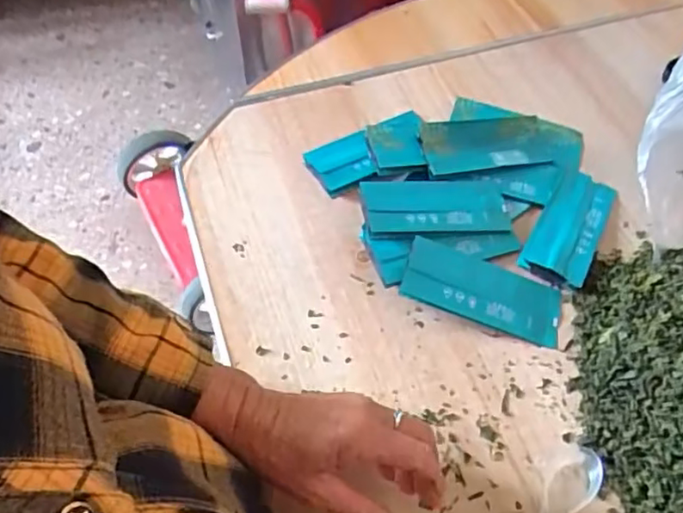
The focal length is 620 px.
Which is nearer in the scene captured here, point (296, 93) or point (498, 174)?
point (498, 174)

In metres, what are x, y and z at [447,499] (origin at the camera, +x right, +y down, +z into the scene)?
(0.074, 0.170, 0.434)

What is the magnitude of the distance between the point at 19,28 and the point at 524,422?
2.059m

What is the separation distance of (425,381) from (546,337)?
0.107 metres

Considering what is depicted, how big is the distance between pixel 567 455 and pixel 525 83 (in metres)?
0.472

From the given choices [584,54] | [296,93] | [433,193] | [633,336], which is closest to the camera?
[633,336]

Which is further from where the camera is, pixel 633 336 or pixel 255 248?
pixel 255 248

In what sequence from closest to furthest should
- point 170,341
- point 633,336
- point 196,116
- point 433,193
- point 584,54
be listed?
point 170,341
point 633,336
point 433,193
point 584,54
point 196,116

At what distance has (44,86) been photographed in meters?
1.780

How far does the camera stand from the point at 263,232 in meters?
0.561

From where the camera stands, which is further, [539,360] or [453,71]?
[453,71]

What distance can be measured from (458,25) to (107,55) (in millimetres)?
1374

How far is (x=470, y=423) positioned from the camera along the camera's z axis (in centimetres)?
46.7

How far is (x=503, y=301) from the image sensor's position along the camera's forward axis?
20.14 inches

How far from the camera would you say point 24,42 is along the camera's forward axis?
1882 millimetres

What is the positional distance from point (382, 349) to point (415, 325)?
0.034 m

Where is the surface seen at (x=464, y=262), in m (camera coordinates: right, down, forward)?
(0.104, 0.005, 0.524)

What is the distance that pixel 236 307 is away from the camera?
526mm

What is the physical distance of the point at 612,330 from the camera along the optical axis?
0.495m

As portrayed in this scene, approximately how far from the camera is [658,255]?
1.785ft

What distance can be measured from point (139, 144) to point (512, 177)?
47.05 inches

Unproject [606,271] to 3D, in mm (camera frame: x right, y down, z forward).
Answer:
(229, 13, 536)

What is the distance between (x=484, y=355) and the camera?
498 mm
